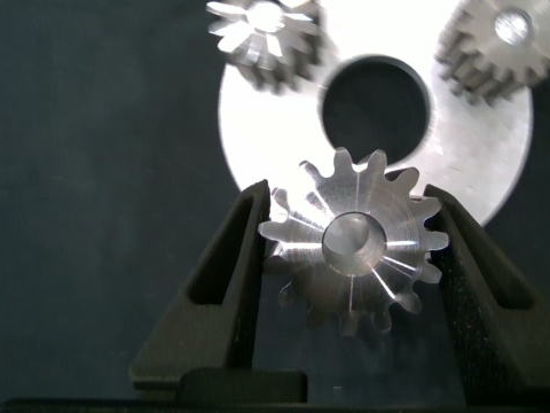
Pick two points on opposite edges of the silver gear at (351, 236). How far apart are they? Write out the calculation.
Real size ≈ 4.3 cm
Edge pixels: (306, 161), (391, 303)
Size in the image = √((391 − 306)² + (303 − 161)²) = 165 px
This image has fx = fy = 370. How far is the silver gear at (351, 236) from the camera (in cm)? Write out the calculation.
Distance = focal length × real size / size in the image = 370 × 4.3 / 165 = 9.6 cm
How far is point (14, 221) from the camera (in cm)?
17.4
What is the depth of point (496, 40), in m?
0.128
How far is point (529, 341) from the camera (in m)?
0.071
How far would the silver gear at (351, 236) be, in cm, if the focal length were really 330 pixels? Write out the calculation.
Distance = focal length × real size / size in the image = 330 × 4.3 / 165 = 8.6 cm
